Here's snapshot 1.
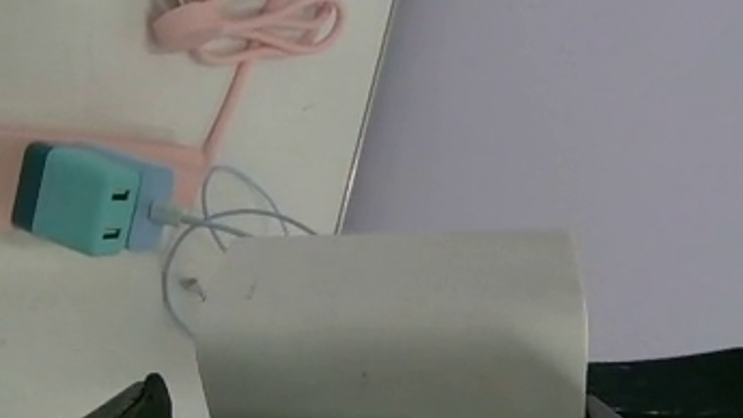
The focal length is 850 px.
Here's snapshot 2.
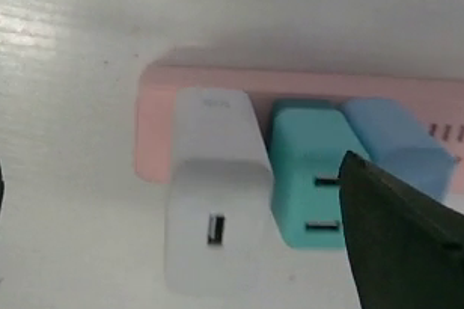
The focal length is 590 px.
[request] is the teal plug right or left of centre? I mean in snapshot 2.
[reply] Right.
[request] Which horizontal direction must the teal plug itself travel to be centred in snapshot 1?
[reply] Right.
